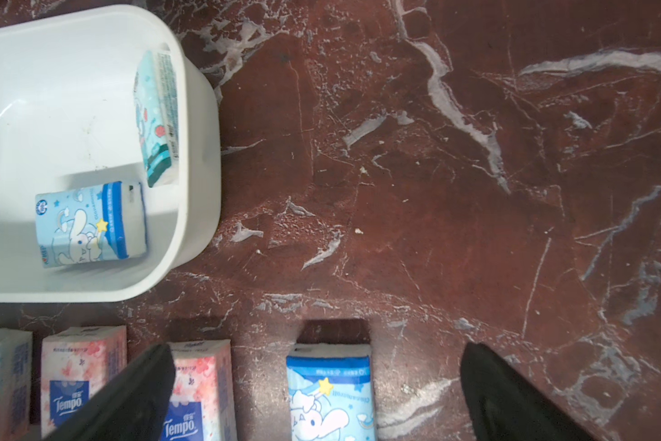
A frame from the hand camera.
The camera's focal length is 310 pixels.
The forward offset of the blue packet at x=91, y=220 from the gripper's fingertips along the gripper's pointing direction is 0.120 m.
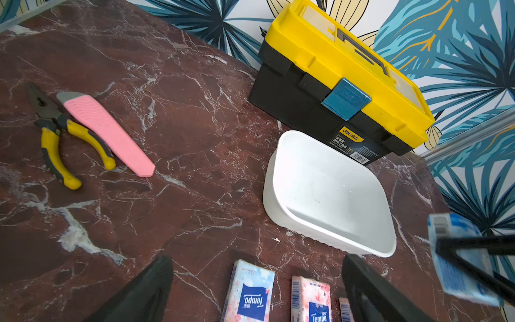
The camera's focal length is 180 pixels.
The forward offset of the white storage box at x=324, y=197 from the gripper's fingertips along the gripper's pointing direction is 0.236 m.
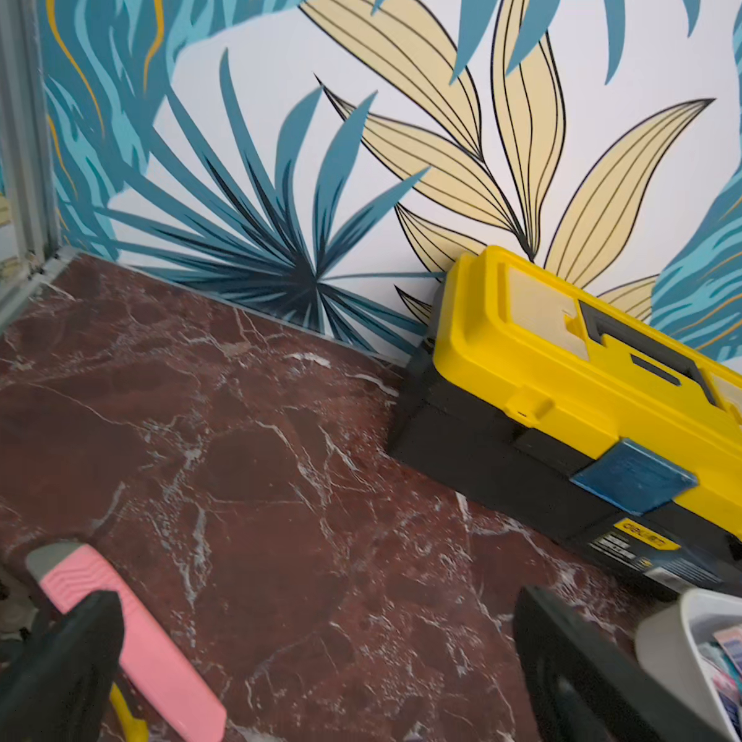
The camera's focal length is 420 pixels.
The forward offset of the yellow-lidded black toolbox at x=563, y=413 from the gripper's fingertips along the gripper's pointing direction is 0.206 m.
